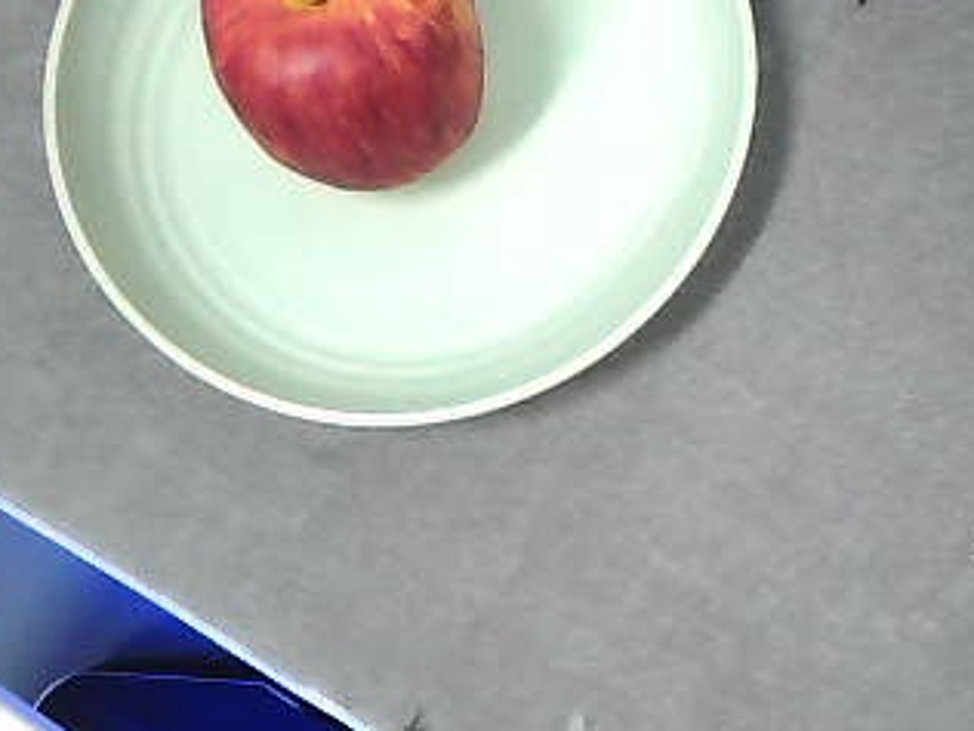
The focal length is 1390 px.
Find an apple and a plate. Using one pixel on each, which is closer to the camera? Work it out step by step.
Apple: at (340, 20), depth ≈ 34.0 cm
Plate: at (436, 297), depth ≈ 39.5 cm
Comparison: 34.0 < 39.5
Answer: apple
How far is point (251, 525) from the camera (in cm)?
39.1
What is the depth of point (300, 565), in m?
0.388
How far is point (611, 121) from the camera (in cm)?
40.0
